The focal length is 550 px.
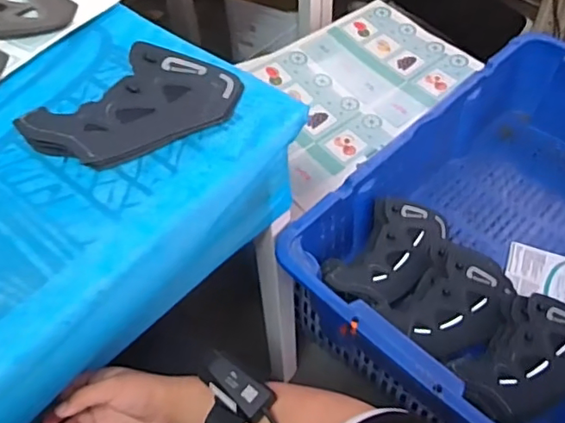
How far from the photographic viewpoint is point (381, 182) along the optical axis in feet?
2.810

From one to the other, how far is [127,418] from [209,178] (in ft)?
0.792

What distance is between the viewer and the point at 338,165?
3.453 ft

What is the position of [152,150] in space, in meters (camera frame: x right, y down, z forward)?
(-0.132, -0.062, 0.561)

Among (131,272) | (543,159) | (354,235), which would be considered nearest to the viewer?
(131,272)

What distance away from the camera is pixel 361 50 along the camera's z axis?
4.067ft

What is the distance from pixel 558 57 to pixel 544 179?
218mm

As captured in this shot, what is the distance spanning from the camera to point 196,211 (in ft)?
1.702

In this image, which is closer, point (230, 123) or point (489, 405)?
point (230, 123)

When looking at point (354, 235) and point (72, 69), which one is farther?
point (354, 235)

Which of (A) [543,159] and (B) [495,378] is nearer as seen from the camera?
(B) [495,378]

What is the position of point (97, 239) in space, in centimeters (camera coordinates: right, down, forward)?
(-16.7, 2.5, 49.7)

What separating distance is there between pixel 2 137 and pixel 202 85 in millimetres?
217

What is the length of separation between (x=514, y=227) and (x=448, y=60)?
0.443 metres

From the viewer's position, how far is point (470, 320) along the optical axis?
774 mm

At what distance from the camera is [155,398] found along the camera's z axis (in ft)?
1.698

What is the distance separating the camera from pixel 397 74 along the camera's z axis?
3.925 ft

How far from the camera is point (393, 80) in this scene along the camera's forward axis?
118.4 cm

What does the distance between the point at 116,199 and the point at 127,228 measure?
3.9 centimetres

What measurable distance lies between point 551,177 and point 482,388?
498 mm

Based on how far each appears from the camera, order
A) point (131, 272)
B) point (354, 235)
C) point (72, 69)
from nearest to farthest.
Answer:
point (131, 272)
point (72, 69)
point (354, 235)

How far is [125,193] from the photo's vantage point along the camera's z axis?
20.83 inches

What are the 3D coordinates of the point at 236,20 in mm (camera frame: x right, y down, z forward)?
(-128, -534, 1546)
